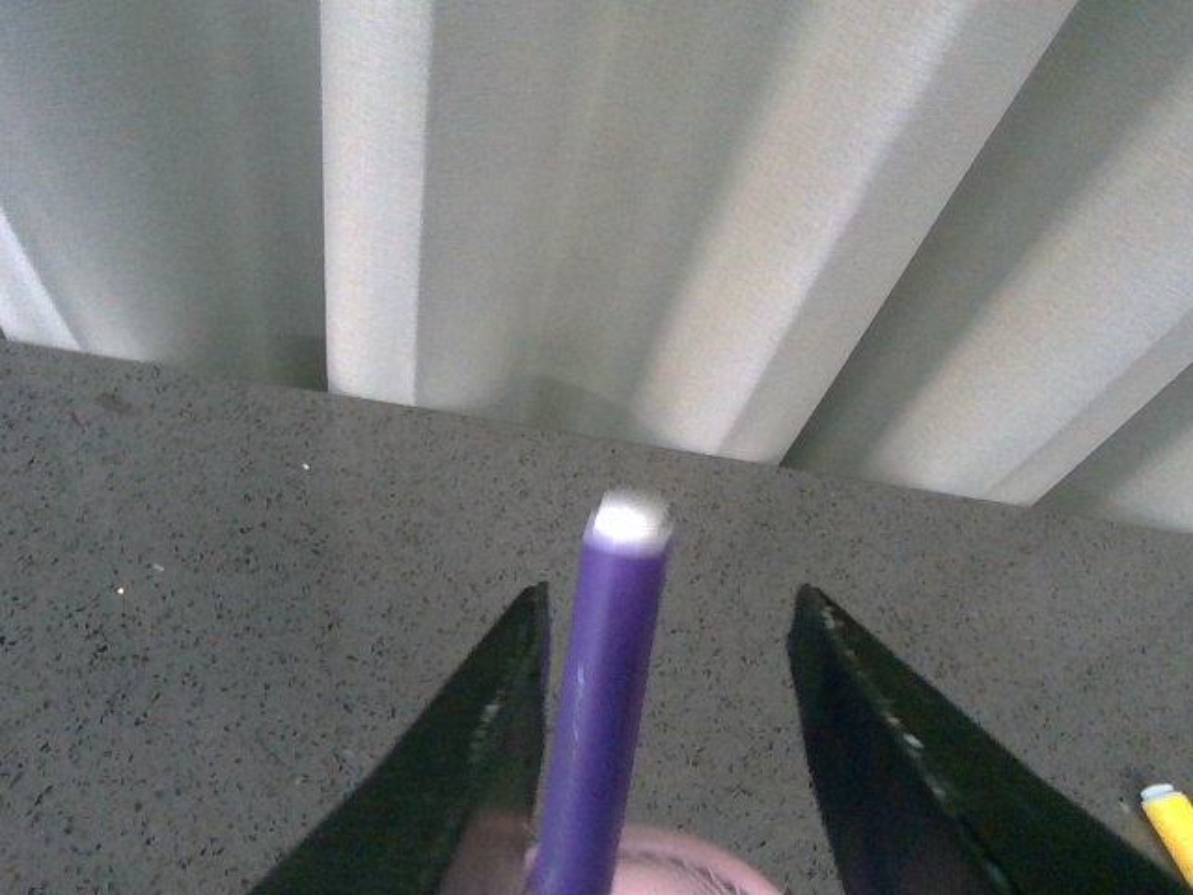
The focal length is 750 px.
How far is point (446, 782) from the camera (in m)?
0.065
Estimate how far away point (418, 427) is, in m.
0.347
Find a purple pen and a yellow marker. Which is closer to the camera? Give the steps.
Purple pen: at (593, 765), depth ≈ 9.8 cm
Yellow marker: at (1158, 806), depth ≈ 30.0 cm
Depths: 9.8 < 30.0
Closer to the camera: purple pen
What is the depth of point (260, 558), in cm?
28.4
